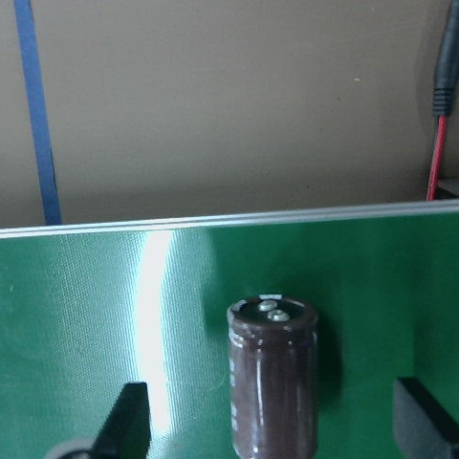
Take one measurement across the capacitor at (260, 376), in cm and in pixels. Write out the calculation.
Actual span: about 3.1 cm
Opposite edges: (229, 376), (317, 376)
Span in the image = 317 - 229 = 88 px
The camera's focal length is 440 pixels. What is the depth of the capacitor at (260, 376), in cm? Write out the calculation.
Distance = focal length * actual span / span in the image = 440 * 3.1 / 88 = 15.5 cm
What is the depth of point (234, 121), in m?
0.224
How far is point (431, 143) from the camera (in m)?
0.209
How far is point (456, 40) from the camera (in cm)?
19.3
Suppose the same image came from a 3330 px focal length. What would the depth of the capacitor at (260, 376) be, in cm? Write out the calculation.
Distance = focal length * actual span / span in the image = 3330 * 3.1 / 88 = 117.3 cm
